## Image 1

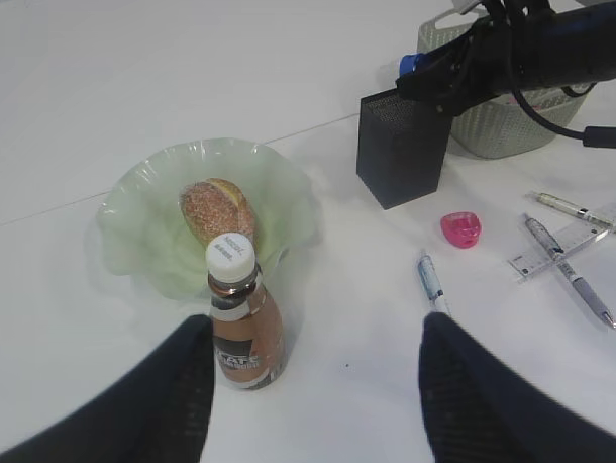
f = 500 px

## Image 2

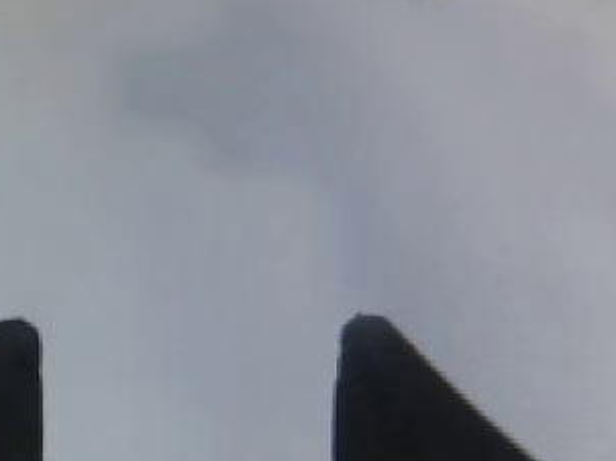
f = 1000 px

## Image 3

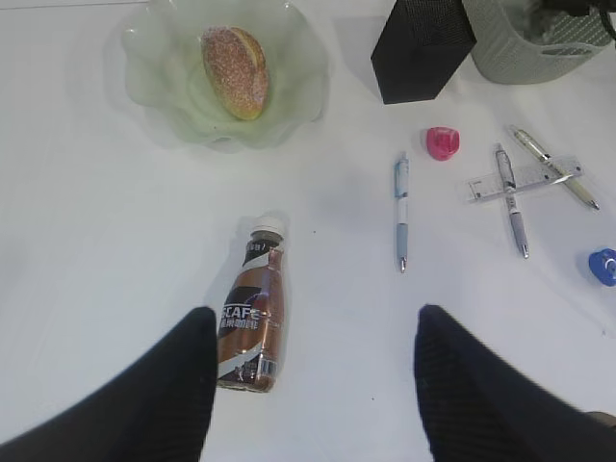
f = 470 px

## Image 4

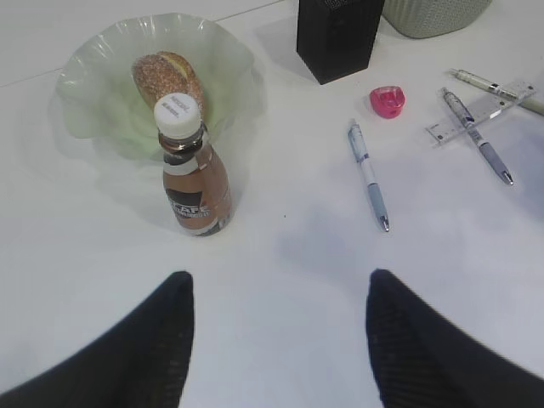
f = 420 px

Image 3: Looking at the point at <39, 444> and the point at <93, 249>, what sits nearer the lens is the point at <39, 444>.
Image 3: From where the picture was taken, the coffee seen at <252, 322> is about 16in away.
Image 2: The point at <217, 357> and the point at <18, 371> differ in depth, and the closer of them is the point at <18, 371>.
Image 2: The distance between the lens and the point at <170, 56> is 14in.
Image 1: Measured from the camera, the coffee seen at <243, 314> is 14in away.
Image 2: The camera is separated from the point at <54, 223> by 13in.
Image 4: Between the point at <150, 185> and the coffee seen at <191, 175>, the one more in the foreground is the coffee seen at <191, 175>.
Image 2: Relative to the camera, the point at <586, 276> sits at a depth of 15in.
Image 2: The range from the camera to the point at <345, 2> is 15in.
